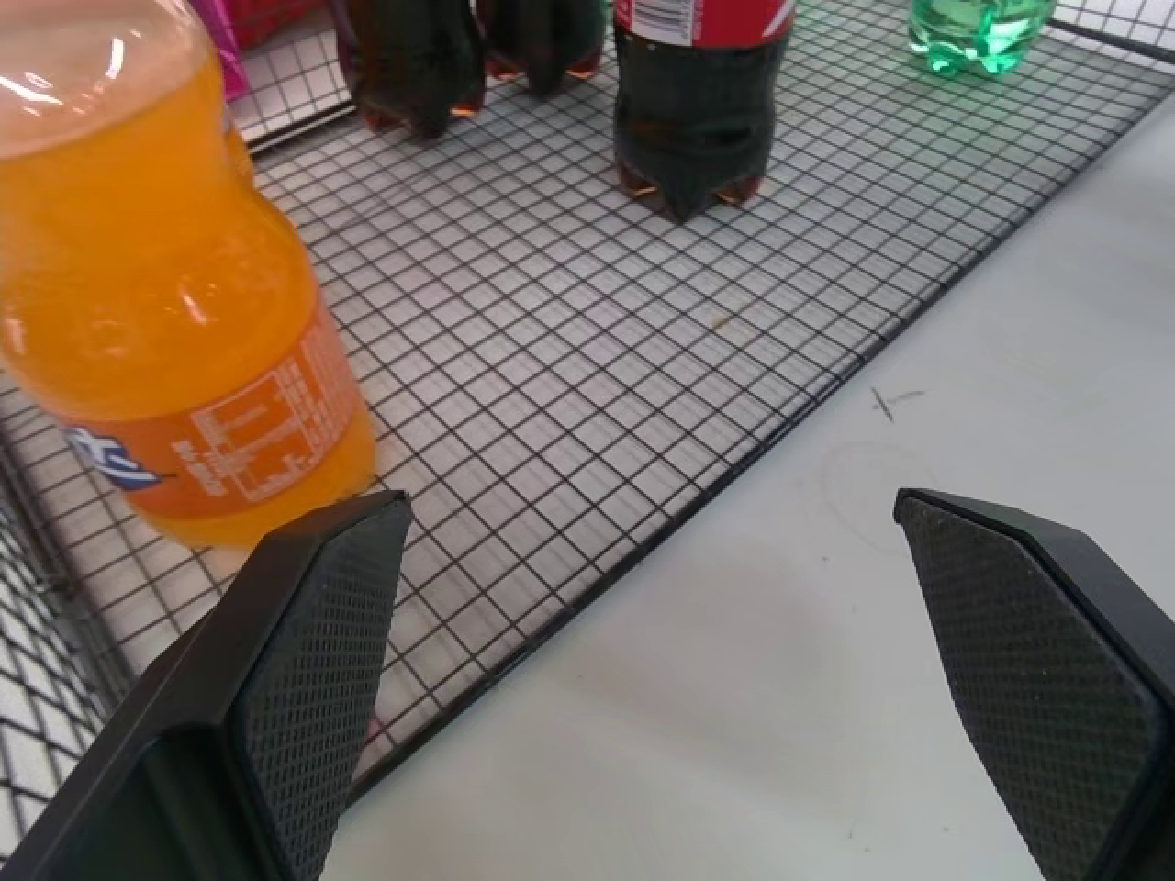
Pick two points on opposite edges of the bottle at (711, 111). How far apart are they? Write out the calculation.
Actual span ~ 5.6 cm
Edge pixels: (615, 111), (773, 111)
Span in pixels = 773 - 615 = 158 px
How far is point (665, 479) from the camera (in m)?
0.206
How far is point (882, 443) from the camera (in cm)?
21.0
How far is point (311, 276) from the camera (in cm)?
16.2
